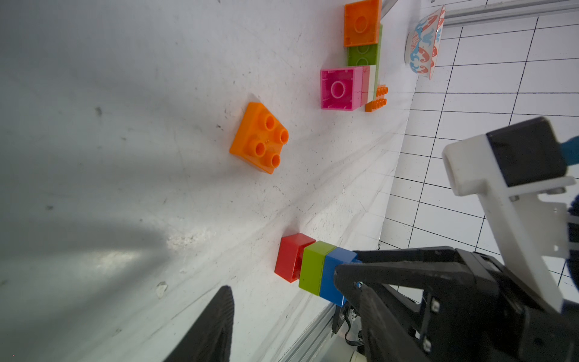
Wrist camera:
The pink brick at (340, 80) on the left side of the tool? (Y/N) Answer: N
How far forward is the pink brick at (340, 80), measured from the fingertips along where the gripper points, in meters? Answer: 0.130
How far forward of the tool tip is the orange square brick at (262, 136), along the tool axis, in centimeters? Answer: 5.9
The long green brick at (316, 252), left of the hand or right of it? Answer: right
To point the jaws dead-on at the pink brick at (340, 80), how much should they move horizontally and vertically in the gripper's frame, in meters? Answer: right by 0.035 / up by 0.082
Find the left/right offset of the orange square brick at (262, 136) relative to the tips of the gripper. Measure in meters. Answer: left by 0.022
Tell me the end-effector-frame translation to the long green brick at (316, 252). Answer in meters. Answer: right by 0.015 / down by 0.039 / forward by 0.066
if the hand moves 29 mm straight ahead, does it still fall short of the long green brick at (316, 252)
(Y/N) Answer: Y
